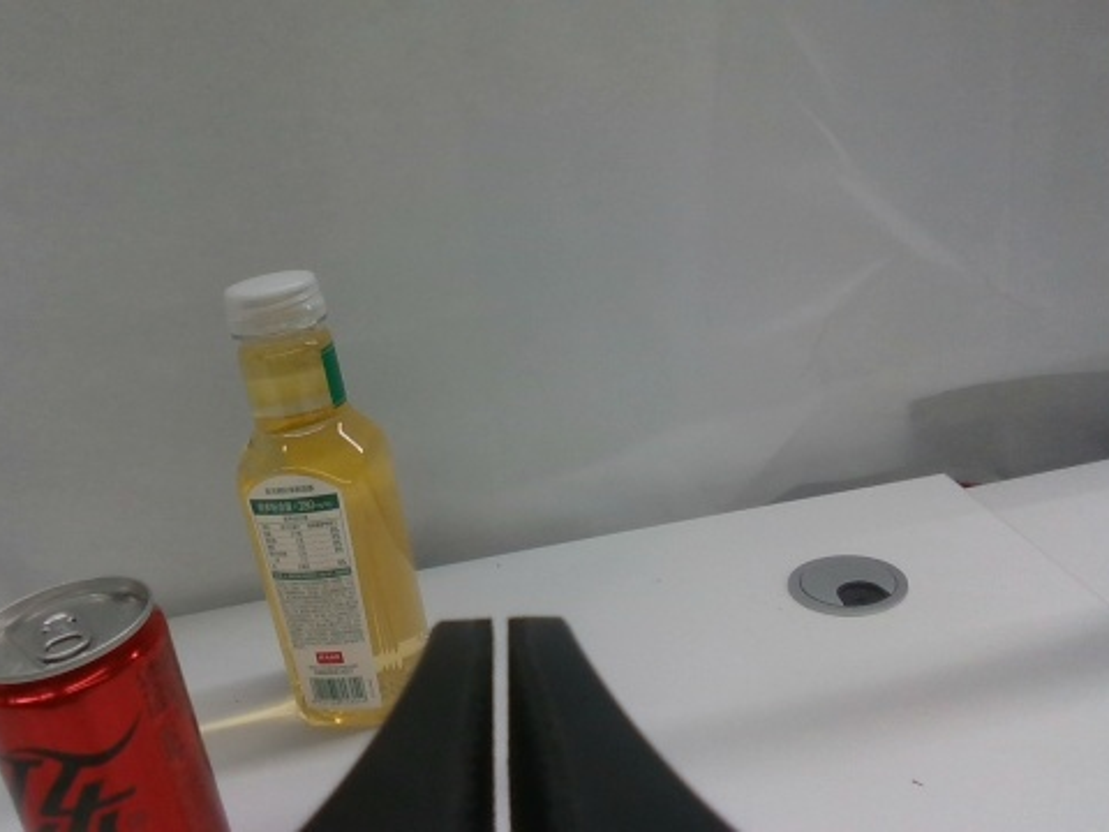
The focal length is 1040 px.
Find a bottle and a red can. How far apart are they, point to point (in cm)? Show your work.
Bottle: pixel (317, 474), depth ≈ 43.2 cm
Red can: pixel (77, 689), depth ≈ 30.7 cm
Difference in the image plane ≈ 7.8 cm
Depth difference = 43.2 − 30.7 = 12.5 cm
Straight-line distance = √(difference in the image plane² + depth difference²) = √(7.8² + 12.5²) = 14.7 cm
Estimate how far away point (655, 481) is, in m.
0.638
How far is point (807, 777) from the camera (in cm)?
40.0
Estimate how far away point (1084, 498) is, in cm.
59.5
